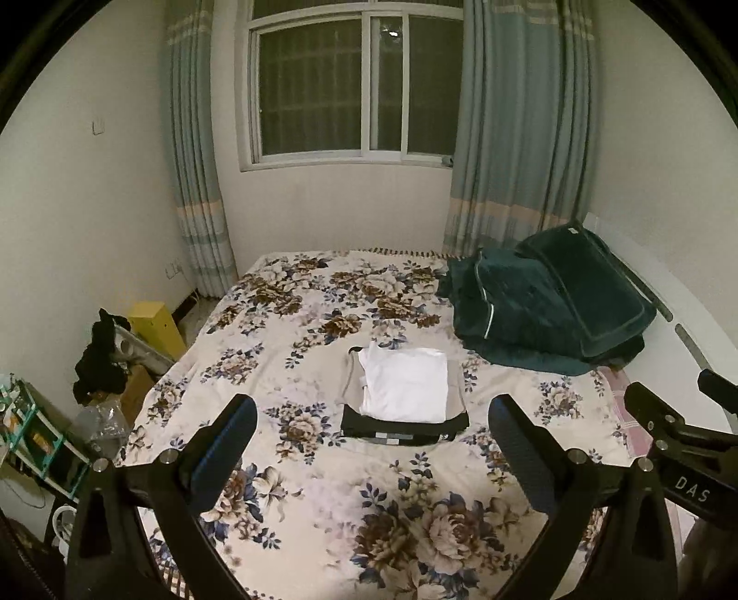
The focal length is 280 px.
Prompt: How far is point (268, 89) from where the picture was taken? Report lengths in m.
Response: Depth: 1.349 m.

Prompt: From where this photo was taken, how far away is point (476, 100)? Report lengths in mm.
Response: About 1079 mm.

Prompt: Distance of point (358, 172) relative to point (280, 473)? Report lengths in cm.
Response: About 153.4 cm apart.

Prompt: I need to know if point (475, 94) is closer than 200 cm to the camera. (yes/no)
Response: Yes.

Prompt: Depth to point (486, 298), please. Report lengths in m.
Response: 0.958 m or so.

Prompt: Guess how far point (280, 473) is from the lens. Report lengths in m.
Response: About 0.606 m from the camera.

